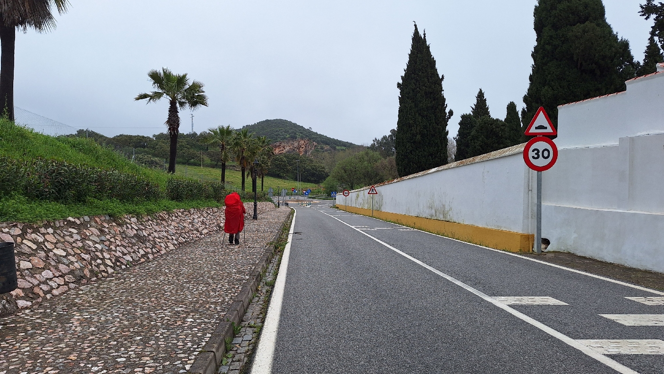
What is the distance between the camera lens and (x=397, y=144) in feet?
113

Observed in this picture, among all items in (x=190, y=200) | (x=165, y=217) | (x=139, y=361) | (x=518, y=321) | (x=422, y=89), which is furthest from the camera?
(x=422, y=89)

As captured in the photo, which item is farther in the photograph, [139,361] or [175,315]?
[175,315]

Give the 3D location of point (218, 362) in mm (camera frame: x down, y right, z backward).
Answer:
(1514, -983, -3264)

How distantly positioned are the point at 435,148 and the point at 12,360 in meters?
31.1

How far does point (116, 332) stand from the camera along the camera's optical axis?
3729mm

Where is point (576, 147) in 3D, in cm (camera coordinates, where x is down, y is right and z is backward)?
(-89, 554, -856)

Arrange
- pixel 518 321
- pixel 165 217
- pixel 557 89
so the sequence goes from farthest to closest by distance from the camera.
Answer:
pixel 557 89 → pixel 165 217 → pixel 518 321

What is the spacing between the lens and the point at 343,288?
584 centimetres

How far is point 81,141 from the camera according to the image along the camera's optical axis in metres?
14.5

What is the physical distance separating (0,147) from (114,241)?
4846 mm

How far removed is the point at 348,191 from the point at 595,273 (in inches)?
1541

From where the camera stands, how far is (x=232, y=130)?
3716 centimetres

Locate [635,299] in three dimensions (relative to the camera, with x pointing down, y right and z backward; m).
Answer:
(1.49, 4.00, -4.99)

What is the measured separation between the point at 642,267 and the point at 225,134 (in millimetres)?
34666

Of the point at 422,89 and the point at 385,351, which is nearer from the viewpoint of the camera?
the point at 385,351

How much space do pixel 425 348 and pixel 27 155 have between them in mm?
10374

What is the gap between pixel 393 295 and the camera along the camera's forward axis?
5367mm

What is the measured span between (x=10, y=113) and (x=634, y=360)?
1694 centimetres

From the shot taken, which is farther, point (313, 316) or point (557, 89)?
point (557, 89)

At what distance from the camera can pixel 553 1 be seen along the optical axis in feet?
72.1

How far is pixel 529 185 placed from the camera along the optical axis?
9.89 meters

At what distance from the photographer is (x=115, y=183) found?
8.91m
